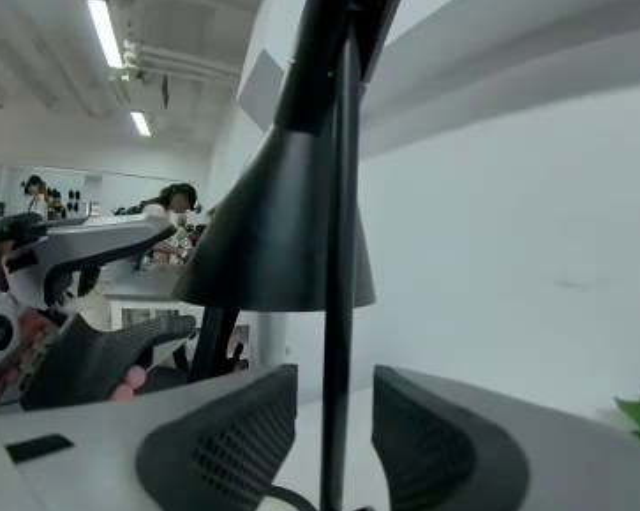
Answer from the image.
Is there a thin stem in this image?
yes
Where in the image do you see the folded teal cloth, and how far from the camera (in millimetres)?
I don't see the folded teal cloth anywhere in the frame.
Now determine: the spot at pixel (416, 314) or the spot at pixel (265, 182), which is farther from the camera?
the spot at pixel (416, 314)
